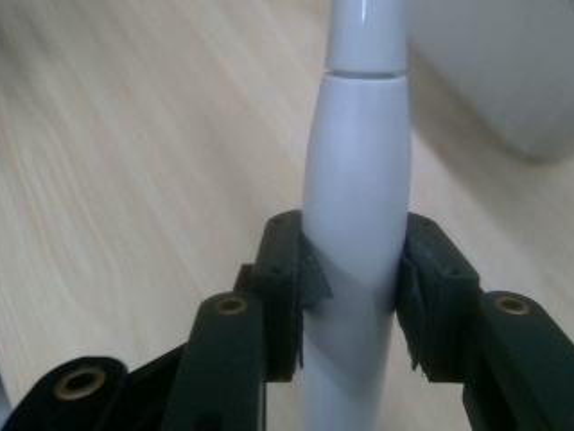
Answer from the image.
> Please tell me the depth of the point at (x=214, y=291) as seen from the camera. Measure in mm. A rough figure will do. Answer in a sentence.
The scene depth at the point at (x=214, y=291) is 210 millimeters.
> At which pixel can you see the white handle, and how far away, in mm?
(x=354, y=234), 82 millimeters
